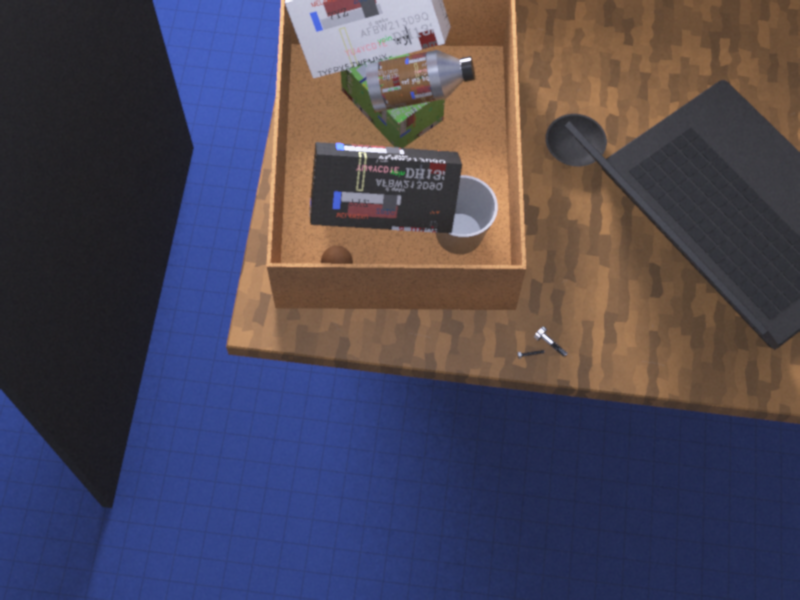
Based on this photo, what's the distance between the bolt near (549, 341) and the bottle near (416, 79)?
0.4 metres.
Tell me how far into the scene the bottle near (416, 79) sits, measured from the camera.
1.5 metres.
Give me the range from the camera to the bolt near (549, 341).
1.5 metres.
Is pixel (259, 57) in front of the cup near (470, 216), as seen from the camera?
Nope.
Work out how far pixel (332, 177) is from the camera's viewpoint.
1.4 metres.
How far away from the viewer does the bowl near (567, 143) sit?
1.6 metres.
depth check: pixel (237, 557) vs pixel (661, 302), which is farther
Pixel (237, 557).
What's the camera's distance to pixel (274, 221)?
1.4 metres.
